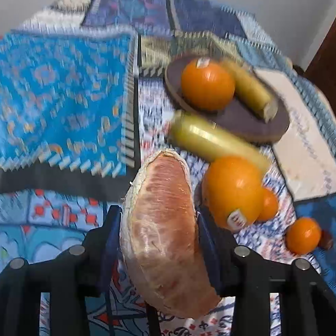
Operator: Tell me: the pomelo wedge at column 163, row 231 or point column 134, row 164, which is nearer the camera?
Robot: The pomelo wedge at column 163, row 231 is nearer.
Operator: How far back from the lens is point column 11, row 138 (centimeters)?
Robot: 17.6 centimeters, roughly.
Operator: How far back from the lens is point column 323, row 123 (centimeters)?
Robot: It's roughly 32.9 centimeters from the lens.
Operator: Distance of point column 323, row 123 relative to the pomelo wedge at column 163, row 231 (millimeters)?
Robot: Roughly 409 millimeters in a straight line.
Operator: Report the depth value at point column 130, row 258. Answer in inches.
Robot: 3.6 inches.
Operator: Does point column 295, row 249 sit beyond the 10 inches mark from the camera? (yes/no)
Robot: no
